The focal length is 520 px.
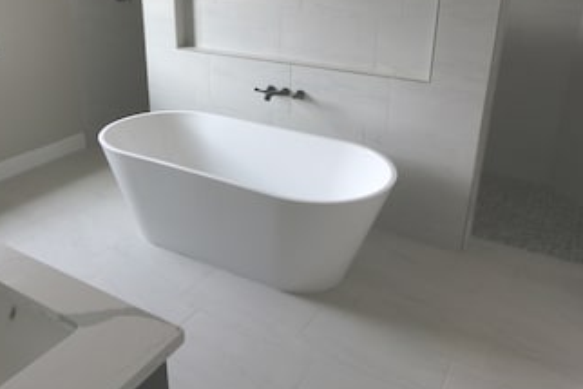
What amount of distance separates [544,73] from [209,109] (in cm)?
221

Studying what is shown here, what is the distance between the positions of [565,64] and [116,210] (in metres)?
2.98

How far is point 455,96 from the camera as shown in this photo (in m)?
2.60

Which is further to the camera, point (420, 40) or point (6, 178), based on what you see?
point (6, 178)

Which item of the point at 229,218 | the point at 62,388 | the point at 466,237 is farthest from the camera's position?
the point at 466,237

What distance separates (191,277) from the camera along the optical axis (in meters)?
2.62

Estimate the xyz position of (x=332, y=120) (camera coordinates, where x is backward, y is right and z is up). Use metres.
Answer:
(-2.99, 0.23, 0.44)

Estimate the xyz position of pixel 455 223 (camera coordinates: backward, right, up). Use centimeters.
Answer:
(-284, 86, -14)

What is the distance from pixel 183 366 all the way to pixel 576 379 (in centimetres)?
151

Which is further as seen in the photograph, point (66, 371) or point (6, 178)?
point (6, 178)

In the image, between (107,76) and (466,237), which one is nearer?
(466,237)

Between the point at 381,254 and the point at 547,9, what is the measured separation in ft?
6.30

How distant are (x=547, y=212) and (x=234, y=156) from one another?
1.95 meters

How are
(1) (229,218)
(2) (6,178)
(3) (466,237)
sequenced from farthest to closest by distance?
(2) (6,178), (3) (466,237), (1) (229,218)

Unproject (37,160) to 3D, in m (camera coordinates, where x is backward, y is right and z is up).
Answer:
(-3.72, -1.86, 0.26)

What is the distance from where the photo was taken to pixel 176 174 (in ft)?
8.02

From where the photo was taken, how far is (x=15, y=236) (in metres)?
2.91

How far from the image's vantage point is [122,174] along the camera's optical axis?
8.67ft

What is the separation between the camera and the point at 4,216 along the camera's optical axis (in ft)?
10.2

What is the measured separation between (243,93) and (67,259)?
1391mm

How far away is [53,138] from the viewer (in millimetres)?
3812

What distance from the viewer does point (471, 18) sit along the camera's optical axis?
242cm

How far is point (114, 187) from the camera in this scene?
3.47 metres
